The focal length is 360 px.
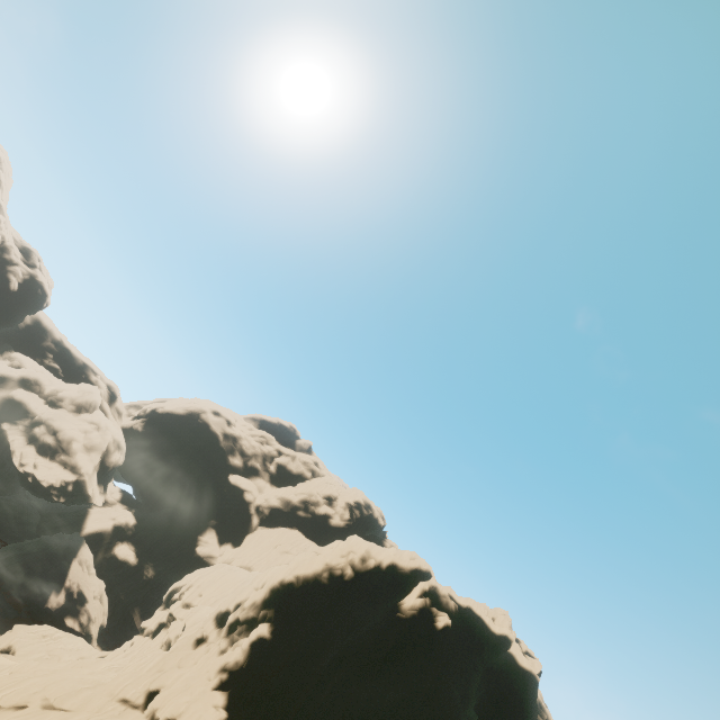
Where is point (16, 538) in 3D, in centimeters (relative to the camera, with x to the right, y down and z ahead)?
(-6886, 3572, 7212)

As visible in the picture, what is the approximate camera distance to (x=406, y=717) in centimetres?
2969

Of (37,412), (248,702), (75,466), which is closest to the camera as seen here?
(248,702)

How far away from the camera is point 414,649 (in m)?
29.6

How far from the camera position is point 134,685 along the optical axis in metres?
29.4

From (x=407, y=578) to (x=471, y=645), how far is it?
27.5 ft

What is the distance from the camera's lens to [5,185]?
220 ft

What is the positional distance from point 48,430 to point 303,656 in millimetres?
71163

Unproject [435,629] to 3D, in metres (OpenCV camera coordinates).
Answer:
(6.57, 23.30, 31.12)

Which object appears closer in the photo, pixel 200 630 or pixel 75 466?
pixel 200 630

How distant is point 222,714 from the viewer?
26.8m

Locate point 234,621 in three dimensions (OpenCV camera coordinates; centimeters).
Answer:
(-1178, 2457, 3381)

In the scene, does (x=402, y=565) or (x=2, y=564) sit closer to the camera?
(x=402, y=565)

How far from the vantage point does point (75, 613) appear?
60.0m

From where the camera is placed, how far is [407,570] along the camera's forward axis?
34.7 metres

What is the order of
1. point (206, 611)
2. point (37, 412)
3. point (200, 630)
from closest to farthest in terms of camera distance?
point (200, 630), point (206, 611), point (37, 412)

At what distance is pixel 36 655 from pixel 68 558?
28175mm

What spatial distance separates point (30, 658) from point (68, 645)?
5.42m

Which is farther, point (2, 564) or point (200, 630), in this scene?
point (2, 564)

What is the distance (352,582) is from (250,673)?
10409 mm

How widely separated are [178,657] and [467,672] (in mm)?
26460

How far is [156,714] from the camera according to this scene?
26.4m

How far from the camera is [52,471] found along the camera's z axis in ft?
214
